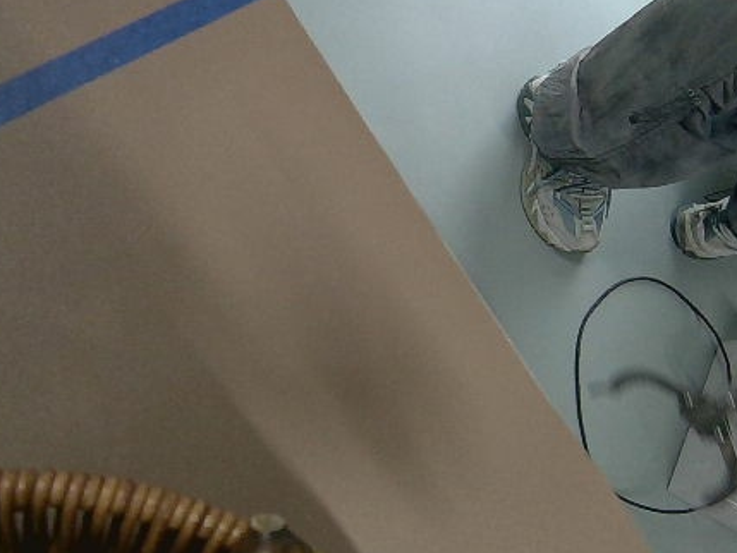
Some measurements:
Between pixel <114, 406> and pixel <514, 466>, the nearer to the camera turns out to be pixel <114, 406>.
Straight-line distance, pixel <459, 442> to pixel <234, 296>: 0.08 m.
Measured from the camera, the farther of pixel <674, 105> and pixel <459, 442> is pixel <674, 105>.
The z-distance from the camera to pixel <622, 356> is 1.24 m.
In this image, the depth of pixel <234, 296> is roughly 0.22 m.
